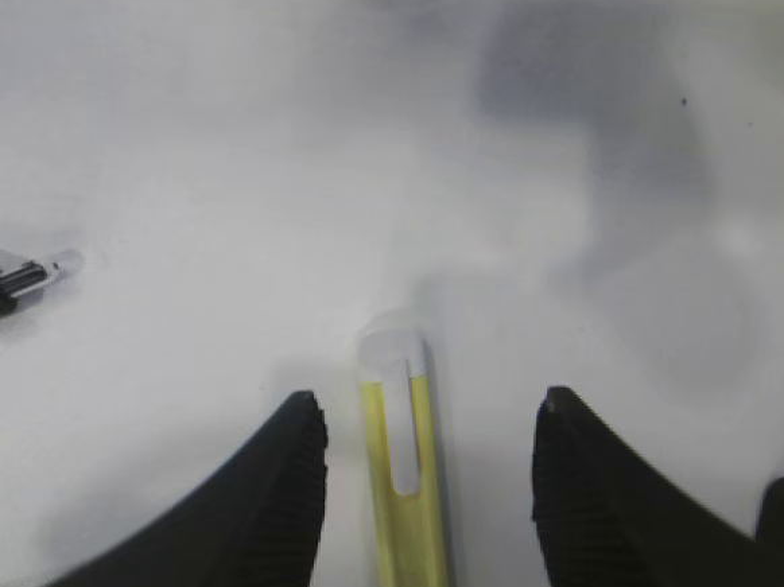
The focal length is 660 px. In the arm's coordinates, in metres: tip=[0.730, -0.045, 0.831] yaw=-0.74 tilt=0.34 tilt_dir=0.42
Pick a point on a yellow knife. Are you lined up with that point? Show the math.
Yellow knife: pixel (404, 497)
Where the gripper would land: (405, 365)
Error right in the picture ≈ -0.001 m
Error up in the picture ≈ -0.028 m
Picture right, in the arm's axes = (cos(yaw), sin(yaw)) = (cos(-0.74), sin(-0.74)) = (0.738, -0.674)
Picture up, in the arm's axes = (-sin(yaw), cos(yaw)) = (0.674, 0.738)
Move = error right * picture right + error up * picture up = -0.001 * (0.738, -0.674) + (-0.028) * (0.674, 0.738) = (-0.020, -0.020) m
New position = tip + move = (0.730, -0.045) + (-0.020, -0.020) = (0.710, -0.065) m
Length of the move = sqrt((-0.020)^2 + (-0.020)^2) = 0.028 m
Lined up (within 0.02 m)? 0.028 >= 0.02, so no
